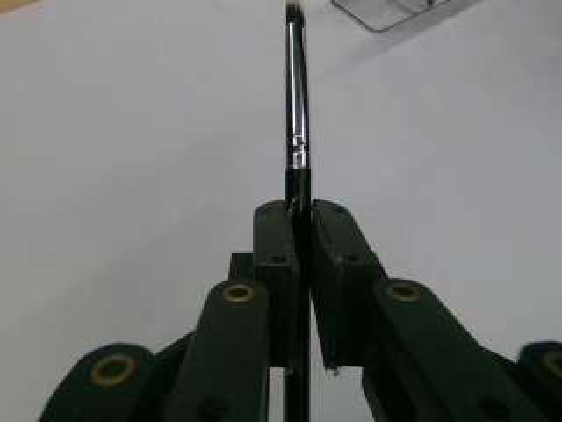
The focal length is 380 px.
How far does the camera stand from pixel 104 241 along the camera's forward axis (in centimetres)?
19.8

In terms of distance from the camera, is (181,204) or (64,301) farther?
(181,204)

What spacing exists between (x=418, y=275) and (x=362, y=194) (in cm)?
5.3

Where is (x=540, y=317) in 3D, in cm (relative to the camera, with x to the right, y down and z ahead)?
(12.3, 5.1, 18.7)

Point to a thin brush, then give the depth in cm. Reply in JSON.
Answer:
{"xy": [297, 132], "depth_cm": 9.5}

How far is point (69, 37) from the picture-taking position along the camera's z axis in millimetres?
284

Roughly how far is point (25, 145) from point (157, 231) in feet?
0.36

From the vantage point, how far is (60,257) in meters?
0.19

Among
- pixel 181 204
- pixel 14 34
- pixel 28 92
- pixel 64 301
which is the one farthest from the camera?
pixel 14 34

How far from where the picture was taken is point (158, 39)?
11.25 inches

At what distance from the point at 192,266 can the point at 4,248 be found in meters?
0.10

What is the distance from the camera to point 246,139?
0.24m

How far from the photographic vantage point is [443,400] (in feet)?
0.16

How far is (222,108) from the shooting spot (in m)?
0.25

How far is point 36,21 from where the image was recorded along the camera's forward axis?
0.29m

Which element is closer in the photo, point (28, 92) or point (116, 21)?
point (28, 92)

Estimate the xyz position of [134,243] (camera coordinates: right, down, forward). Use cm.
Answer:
(-7.8, 1.7, 19.8)

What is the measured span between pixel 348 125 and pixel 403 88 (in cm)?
5.4
